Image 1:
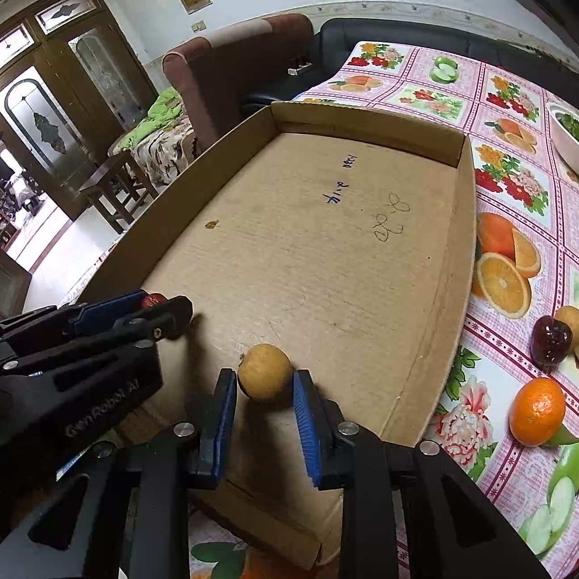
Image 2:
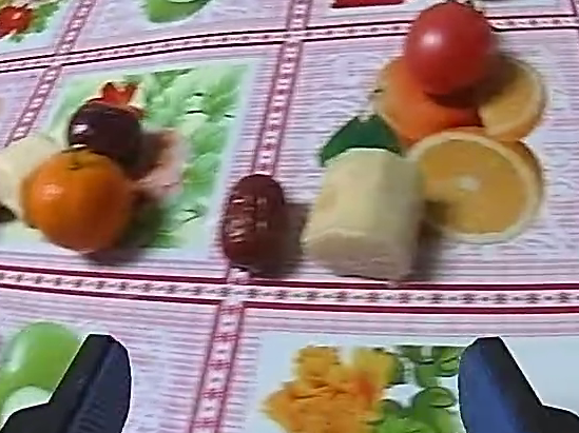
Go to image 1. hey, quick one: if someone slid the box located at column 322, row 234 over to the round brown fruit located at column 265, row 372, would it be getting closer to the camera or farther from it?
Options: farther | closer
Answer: closer
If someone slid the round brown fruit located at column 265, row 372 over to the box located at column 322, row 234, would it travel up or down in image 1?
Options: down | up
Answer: up
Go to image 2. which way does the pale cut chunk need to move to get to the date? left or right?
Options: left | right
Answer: left
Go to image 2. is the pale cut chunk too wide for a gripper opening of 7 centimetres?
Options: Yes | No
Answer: No
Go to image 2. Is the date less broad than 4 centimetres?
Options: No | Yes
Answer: Yes
